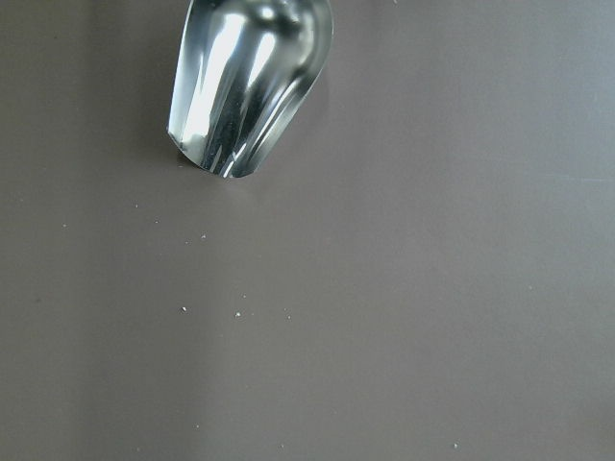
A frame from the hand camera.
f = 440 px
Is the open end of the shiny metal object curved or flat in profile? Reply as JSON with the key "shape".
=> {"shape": "curved"}
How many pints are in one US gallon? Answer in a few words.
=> Eight pints
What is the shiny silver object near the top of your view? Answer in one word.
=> Scoop
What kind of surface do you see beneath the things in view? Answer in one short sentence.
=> It is a plain, smooth, grayish-brown surface with a few small specks on it.
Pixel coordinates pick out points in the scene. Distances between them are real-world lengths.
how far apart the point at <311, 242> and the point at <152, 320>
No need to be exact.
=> 0.13 m
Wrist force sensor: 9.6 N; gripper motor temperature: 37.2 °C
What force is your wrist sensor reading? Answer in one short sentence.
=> My wrist sensor is reading 9.6 N.
